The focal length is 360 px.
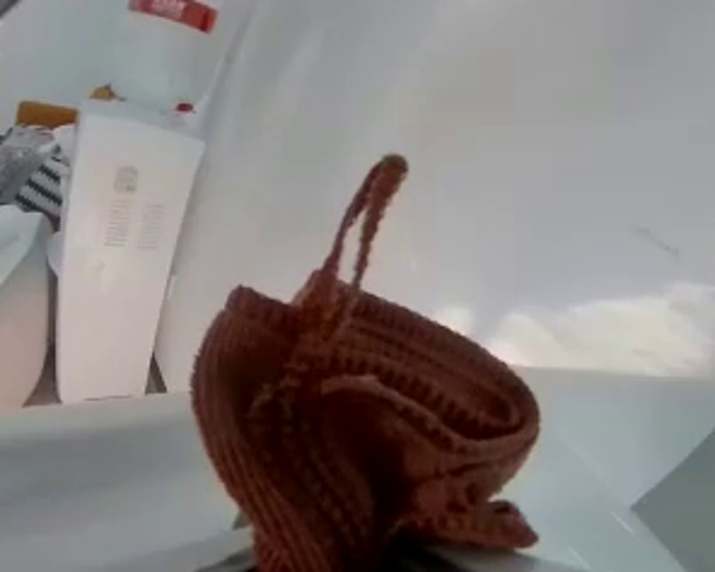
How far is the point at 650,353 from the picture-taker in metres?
0.265

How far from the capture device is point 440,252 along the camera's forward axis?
0.423 meters

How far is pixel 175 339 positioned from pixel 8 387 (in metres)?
0.477

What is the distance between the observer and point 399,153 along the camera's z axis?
18.87 inches

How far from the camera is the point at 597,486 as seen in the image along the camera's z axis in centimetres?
26.9

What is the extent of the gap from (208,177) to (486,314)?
793 mm

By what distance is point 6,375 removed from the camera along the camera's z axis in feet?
2.098

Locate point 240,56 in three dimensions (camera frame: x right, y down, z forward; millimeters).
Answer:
(-285, -595, 849)

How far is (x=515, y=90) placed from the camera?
1.227 feet

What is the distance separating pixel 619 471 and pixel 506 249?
239 mm

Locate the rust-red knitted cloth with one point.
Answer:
[344, 442]

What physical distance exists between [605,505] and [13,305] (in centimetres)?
107.8

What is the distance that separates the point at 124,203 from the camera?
0.765 meters

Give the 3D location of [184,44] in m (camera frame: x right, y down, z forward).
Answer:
(-0.371, -0.557, 0.711)

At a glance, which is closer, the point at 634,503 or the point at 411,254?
the point at 634,503

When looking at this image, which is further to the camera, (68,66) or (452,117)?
(68,66)

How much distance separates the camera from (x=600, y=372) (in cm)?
29.2

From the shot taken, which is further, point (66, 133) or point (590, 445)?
point (66, 133)
